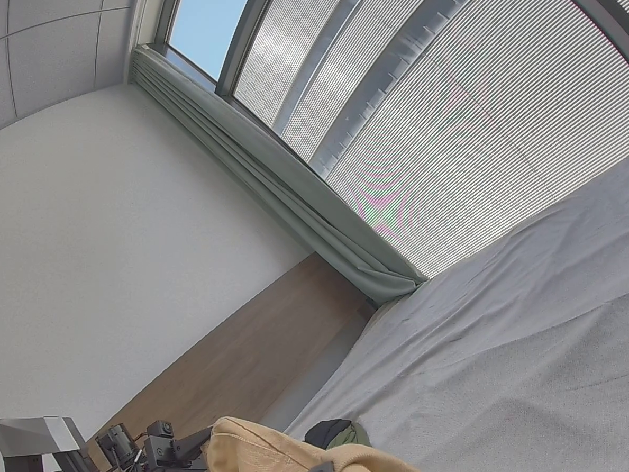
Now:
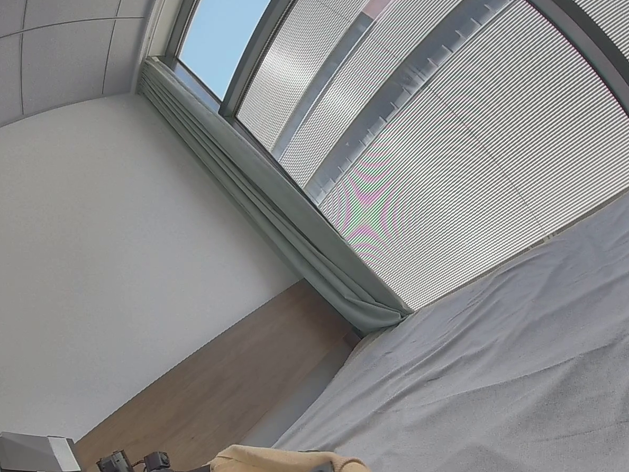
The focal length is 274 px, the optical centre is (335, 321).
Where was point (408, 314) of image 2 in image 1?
[423, 281]
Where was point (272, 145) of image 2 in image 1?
[272, 123]
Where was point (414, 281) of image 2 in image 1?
[428, 250]
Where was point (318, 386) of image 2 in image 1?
[336, 358]
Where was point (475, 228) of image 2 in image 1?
[487, 189]
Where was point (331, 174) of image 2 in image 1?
[332, 150]
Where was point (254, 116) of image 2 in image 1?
[251, 95]
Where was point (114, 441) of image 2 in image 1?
[135, 427]
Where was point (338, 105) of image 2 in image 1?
[335, 79]
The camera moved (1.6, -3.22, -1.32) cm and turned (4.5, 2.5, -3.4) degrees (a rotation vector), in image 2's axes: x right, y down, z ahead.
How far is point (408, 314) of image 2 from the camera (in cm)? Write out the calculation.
Match in image 1: (423, 281)
Lens distortion: small
Corrected for the turn = (423, 281) rotated by (-4.5, -2.5, 3.4) degrees = (411, 308)
Disparity in y = 308 − 314 = -6 px, too small to triangulate
Estimated depth ≈ 133.7 cm
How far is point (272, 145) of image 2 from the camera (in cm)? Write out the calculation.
Match in image 1: (272, 123)
Lens distortion: too large to triangulate
Estimated depth ≈ 135.3 cm
